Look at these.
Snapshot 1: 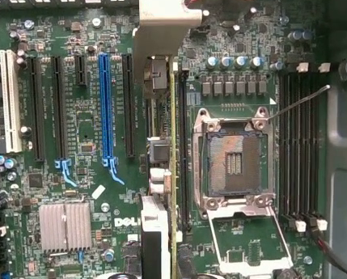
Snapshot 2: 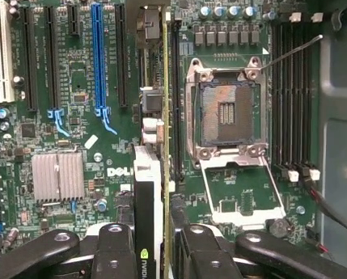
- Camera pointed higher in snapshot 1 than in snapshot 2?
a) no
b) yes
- b) yes
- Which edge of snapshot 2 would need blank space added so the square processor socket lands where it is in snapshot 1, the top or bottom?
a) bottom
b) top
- b) top
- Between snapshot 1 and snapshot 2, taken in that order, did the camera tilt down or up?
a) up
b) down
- b) down
